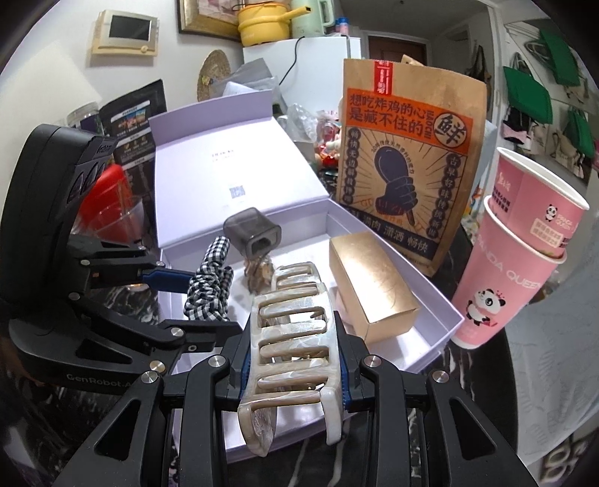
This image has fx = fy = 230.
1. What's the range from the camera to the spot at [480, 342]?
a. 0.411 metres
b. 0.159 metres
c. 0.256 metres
b
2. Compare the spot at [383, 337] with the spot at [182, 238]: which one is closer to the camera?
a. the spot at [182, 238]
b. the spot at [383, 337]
b
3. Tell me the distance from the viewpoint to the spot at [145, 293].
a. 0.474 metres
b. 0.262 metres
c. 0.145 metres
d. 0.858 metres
b
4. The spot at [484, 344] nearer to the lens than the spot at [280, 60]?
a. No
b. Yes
b
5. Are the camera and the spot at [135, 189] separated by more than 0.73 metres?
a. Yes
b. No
b
